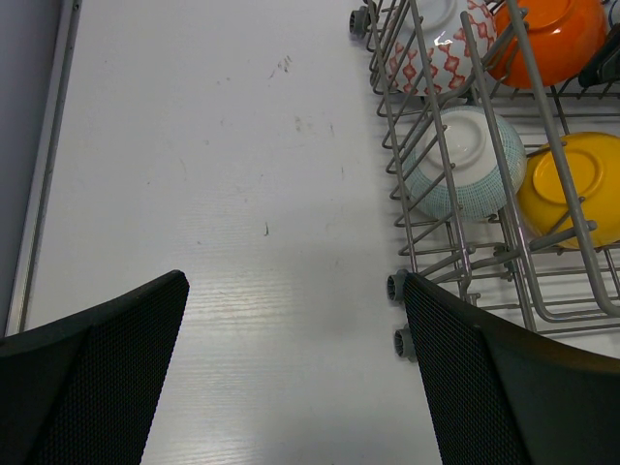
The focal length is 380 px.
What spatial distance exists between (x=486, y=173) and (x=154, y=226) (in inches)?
12.49

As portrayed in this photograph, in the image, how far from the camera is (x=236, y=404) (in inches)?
13.49

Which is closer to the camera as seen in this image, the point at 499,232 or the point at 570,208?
the point at 570,208

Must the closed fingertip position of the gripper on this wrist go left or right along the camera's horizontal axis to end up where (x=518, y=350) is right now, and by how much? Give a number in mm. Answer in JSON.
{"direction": "right", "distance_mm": 48}

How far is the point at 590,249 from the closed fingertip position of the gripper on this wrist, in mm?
128

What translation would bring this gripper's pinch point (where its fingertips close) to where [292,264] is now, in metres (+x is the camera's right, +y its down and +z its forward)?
(-0.011, 0.013, 0.238)

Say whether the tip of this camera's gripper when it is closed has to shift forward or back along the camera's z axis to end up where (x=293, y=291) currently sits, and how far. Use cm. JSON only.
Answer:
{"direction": "forward", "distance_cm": 23.0}

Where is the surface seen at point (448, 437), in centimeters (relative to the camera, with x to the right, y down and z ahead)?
(3.9, 5.6, 10.4)

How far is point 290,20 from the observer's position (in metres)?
0.484

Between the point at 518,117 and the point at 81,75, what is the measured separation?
0.516 meters

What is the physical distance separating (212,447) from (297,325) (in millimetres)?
129

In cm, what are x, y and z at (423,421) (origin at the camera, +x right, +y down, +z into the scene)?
(10.8, 17.5, 35.2)

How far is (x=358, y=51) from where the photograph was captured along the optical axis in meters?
0.478

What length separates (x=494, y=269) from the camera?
39.8cm

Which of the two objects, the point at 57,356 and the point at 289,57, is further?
the point at 289,57

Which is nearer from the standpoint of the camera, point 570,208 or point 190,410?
point 570,208

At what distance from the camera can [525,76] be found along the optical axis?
395 mm

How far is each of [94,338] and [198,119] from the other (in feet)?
1.255

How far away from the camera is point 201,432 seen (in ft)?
1.092

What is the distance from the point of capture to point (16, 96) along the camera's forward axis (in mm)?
395

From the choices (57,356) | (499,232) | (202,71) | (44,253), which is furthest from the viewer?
(202,71)

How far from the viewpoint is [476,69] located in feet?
0.749

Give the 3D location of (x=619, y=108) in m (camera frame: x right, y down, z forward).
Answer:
(0.384, -0.156, 0.464)

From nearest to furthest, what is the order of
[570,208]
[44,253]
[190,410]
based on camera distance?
[570,208]
[190,410]
[44,253]

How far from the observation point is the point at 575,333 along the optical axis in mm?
393

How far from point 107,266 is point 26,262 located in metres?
0.080

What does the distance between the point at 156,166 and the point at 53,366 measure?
1.201ft
